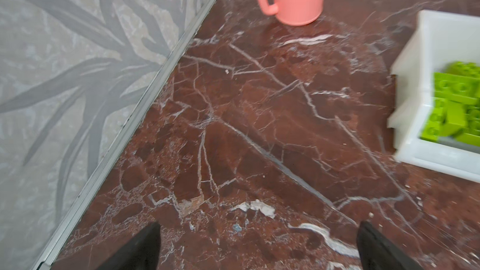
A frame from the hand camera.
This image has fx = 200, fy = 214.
est. length of the lime green lego located at (456,119): 4 centimeters
